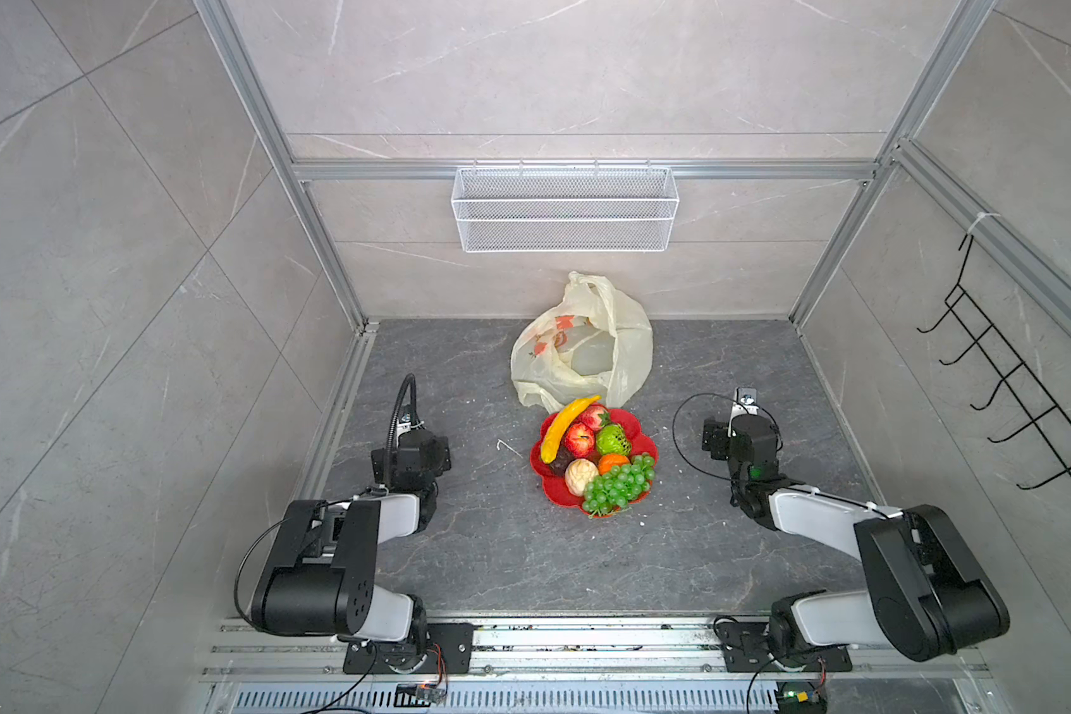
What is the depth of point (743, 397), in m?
0.81
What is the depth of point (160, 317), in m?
0.65
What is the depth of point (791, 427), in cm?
103.0
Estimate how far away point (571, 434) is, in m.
0.94
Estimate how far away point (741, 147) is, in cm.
91.4
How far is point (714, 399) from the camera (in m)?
1.07
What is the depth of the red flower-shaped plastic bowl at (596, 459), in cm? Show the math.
Edge pixels: (537, 438), (654, 480)
Physical size ≈ 23.7 cm
Apparent size = √((654 - 537)² + (480 - 438)²) = 124 px
Focal length ≈ 460 px
Distance from the camera = focal length × physical size / apparent size = 460 × 23.7 / 124 = 87.9 cm
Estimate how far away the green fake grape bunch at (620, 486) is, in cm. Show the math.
Edge pixels: (583, 508), (657, 465)
Physical size ≈ 16.4 cm
Apparent size = √((657 - 583)² + (508 - 465)²) = 86 px
Distance from the camera = focal length × physical size / apparent size = 460 × 16.4 / 86 = 87.7 cm
